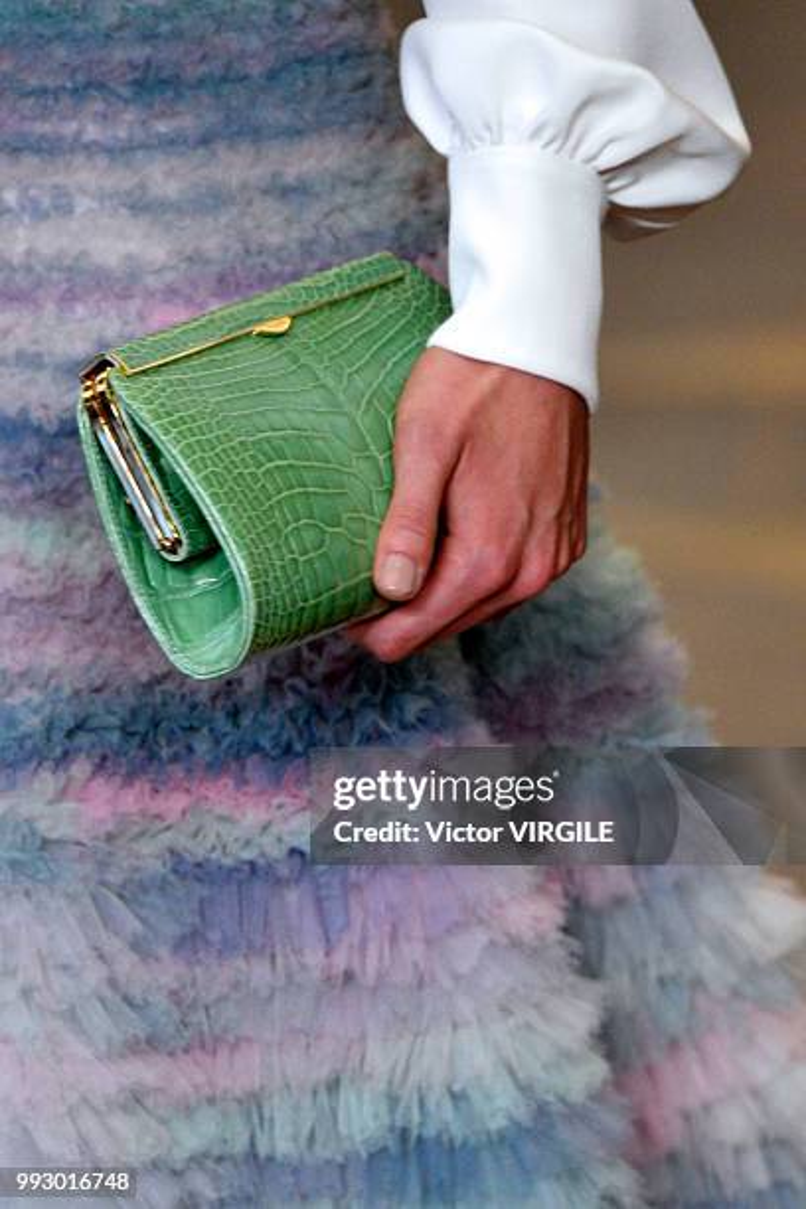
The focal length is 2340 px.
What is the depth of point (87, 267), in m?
1.057
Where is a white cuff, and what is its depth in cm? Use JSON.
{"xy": [526, 263], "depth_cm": 99.6}
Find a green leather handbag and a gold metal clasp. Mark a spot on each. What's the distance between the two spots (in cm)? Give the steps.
Green leather handbag: pixel (257, 459), depth ≈ 92.4 cm
Gold metal clasp: pixel (127, 459), depth ≈ 95.0 cm
Offset across the image ≈ 5.5 cm
Depth offset = 95.0 - 92.4 = 2.6 cm
Total distance = √(offset across the image² + depth offset²) = √(5.5² + 2.6²) = 6.1 cm
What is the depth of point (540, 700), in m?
1.140
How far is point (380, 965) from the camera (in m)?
1.006
